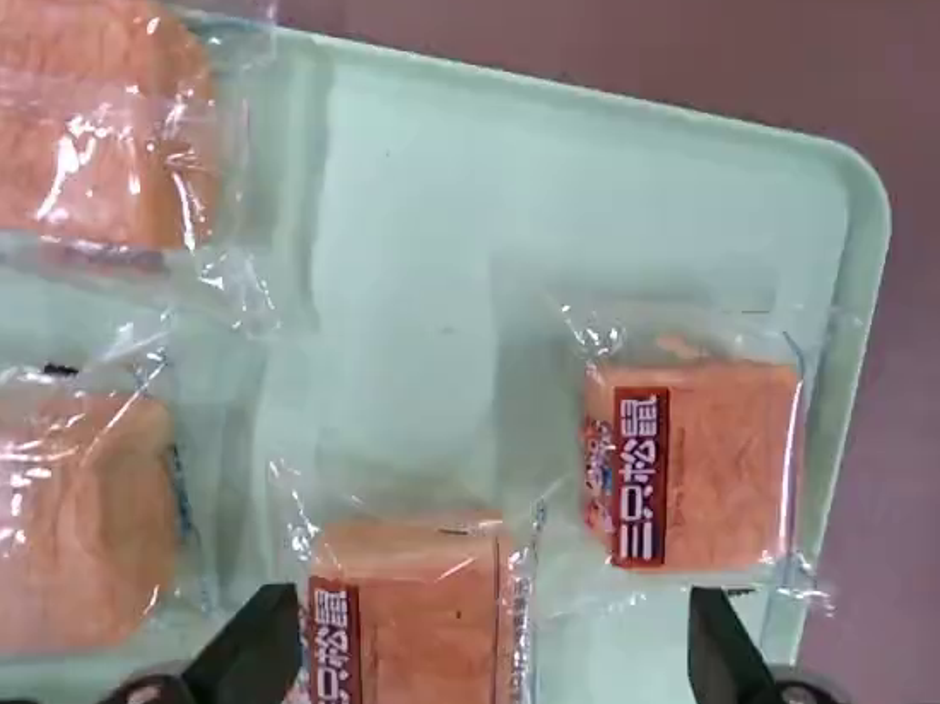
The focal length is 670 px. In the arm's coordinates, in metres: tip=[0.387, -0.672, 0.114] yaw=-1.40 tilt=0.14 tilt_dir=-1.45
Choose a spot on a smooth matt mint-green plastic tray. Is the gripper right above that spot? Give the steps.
Smooth matt mint-green plastic tray: at (402, 166)
Going straight down, the gripper lands at: (478, 470)
Error right in the image: about -0.027 m
Error up in the image: about 0.118 m
Image right, in the arm's axes = (cos(yaw), sin(yaw)) = (cos(-1.40), sin(-1.40)) = (0.170, -0.985)
Image up, in the arm's axes = (-sin(yaw), cos(yaw)) = (0.985, 0.170)
Move = error right * image right + error up * image up = -0.027 * (0.170, -0.985) + 0.118 * (0.985, 0.170) = (0.112, 0.047) m
New position = tip + move = (0.387, -0.672) + (0.112, 0.047) = (0.499, -0.625) m
Distance to move = sqrt(0.112^2 + 0.047^2) = 0.121 m
Lined up (within 0.02 m)? 0.121 >= 0.02, so no
